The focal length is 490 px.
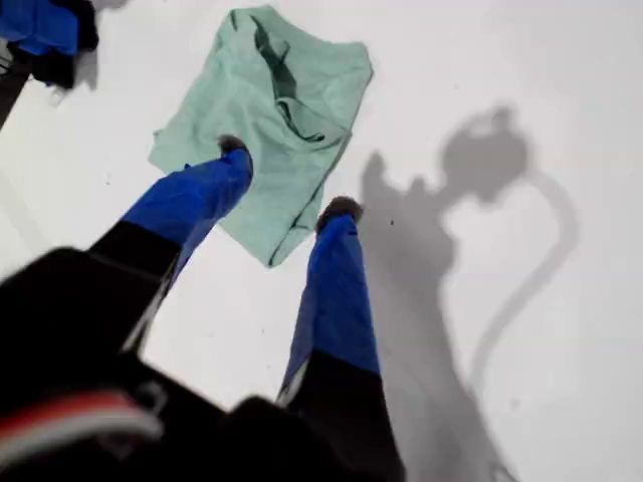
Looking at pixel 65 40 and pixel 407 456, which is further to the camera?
pixel 65 40

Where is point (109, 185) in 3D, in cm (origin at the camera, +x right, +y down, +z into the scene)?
(-20.5, -5.5, 48.4)

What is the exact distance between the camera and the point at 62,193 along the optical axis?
51.1cm

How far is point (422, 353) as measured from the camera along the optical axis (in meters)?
0.35

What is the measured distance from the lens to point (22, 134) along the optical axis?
0.54 metres

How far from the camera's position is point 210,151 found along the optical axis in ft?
1.41

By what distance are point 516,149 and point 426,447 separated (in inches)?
8.35

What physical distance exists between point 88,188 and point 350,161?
27.9 centimetres

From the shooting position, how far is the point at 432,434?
34.0cm

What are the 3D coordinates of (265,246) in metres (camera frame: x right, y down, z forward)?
(-0.043, 0.004, 0.401)

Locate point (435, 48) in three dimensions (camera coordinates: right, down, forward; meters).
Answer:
(0.085, -0.140, 0.360)

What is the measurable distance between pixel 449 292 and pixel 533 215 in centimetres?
7.5

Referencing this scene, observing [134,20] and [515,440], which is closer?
[515,440]

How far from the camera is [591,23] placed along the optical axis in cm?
32.1

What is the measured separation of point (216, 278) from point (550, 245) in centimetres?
26.0

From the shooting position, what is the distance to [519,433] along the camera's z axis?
31.8 centimetres

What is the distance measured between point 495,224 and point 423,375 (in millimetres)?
115

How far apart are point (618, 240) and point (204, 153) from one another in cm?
32.1

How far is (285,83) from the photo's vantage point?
0.40 metres

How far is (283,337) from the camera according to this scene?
0.39m
